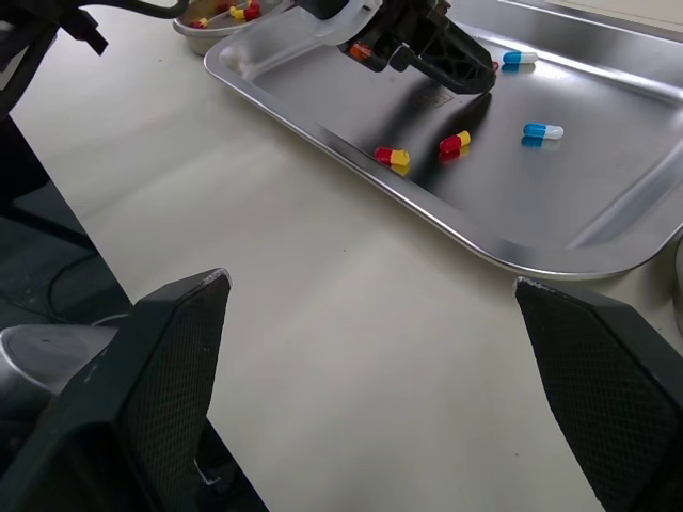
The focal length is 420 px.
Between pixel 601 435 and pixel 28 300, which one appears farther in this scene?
pixel 28 300

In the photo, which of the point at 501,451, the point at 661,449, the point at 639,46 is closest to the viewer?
the point at 661,449

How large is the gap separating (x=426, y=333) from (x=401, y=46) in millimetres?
155

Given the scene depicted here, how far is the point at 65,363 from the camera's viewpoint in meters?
0.327

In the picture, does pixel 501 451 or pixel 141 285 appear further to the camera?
pixel 141 285

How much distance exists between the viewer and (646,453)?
0.199ft

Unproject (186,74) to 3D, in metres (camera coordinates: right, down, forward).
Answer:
(-0.133, -0.156, 0.349)

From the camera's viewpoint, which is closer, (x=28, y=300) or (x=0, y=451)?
(x=0, y=451)

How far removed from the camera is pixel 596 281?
0.168 meters

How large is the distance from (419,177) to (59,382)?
302mm

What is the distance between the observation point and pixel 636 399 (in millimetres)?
62

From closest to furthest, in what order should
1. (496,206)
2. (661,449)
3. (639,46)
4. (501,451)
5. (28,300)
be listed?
(661,449)
(501,451)
(496,206)
(639,46)
(28,300)

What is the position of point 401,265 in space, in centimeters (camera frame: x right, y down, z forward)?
(2.7, 0.3, 19.0)

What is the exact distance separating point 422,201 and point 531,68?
0.565ft

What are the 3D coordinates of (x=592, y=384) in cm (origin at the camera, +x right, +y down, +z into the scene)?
(4.4, 2.2, 7.3)

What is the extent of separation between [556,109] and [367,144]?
4.56 inches

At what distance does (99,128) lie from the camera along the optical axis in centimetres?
31.1

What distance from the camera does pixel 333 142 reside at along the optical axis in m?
0.217

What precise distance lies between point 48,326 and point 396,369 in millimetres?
332

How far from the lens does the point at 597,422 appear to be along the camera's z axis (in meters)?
0.071

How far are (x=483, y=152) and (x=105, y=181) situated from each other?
23.5 cm

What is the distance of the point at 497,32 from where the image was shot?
308 millimetres

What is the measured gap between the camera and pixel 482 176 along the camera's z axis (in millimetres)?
219
